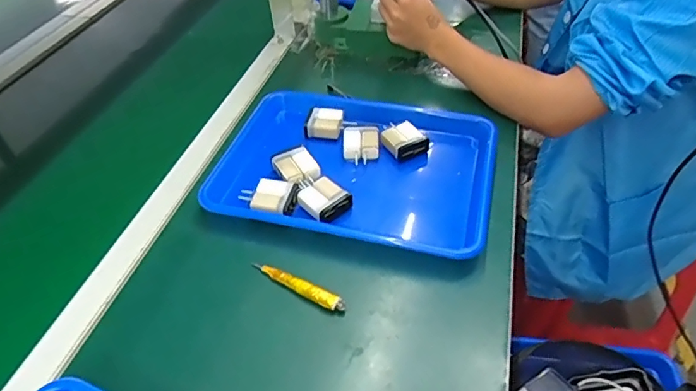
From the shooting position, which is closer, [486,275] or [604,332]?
[486,275]

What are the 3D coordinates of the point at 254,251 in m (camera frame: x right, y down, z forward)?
(-0.104, 0.062, 0.555)

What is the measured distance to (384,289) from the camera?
515 millimetres

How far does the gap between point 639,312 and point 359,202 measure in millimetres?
931

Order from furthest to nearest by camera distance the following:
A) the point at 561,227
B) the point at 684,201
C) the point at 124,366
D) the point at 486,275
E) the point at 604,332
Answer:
the point at 604,332, the point at 561,227, the point at 684,201, the point at 486,275, the point at 124,366

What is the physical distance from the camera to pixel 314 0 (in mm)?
869

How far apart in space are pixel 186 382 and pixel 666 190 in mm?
736

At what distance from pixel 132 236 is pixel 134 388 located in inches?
7.36

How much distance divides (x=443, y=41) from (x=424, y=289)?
0.425 meters

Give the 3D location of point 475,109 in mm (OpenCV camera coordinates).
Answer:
(192, -130, 751)

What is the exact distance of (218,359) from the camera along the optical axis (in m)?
0.484

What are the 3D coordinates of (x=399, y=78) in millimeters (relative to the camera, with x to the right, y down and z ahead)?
(87, -199, 846)

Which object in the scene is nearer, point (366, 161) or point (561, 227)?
point (366, 161)

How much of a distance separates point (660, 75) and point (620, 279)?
0.434 metres

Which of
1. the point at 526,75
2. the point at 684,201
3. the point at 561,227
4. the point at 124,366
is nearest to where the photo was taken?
the point at 124,366

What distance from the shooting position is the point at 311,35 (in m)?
0.900

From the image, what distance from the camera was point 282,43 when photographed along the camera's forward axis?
35.23 inches

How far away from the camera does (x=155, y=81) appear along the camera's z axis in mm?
877

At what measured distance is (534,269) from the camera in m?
0.962

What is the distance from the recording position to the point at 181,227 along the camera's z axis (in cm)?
58.5

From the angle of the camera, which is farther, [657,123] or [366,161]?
[657,123]

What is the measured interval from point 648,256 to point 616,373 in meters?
0.209

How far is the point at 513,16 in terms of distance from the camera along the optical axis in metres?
0.952
